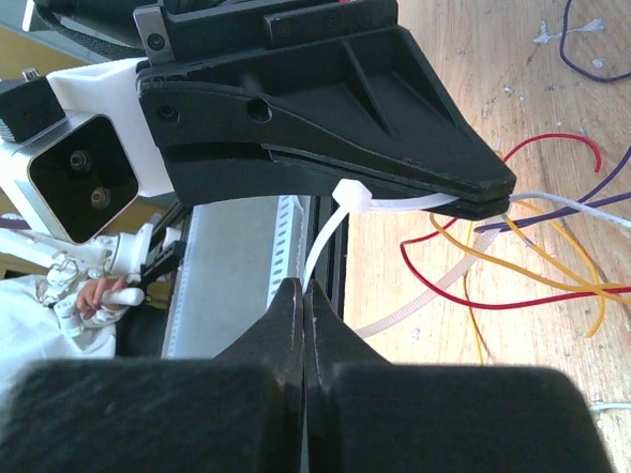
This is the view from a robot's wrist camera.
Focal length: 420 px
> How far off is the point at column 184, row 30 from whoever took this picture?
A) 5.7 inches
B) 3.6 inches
A
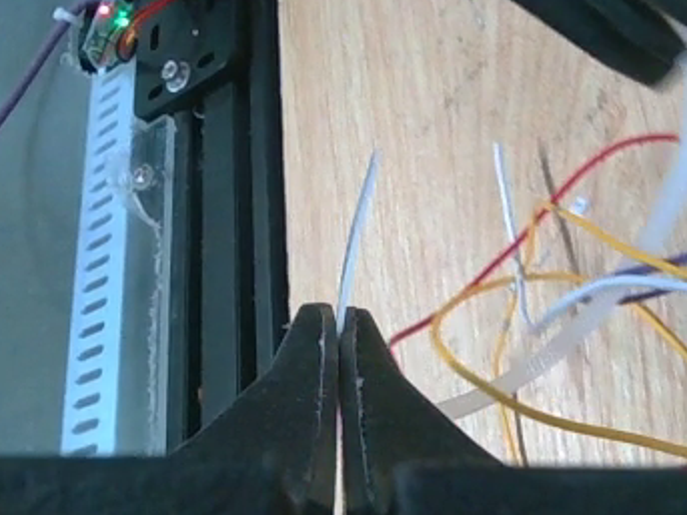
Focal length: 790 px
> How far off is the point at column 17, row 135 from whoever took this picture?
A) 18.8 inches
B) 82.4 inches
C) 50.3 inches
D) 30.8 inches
A
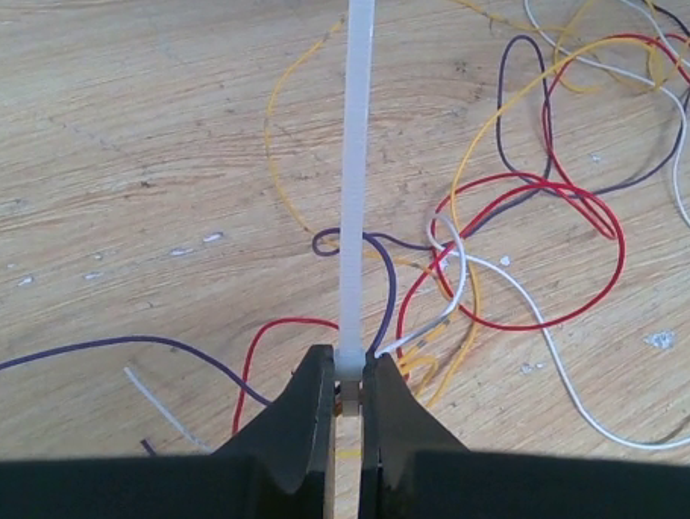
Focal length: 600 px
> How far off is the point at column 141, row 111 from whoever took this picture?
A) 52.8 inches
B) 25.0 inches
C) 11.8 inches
C
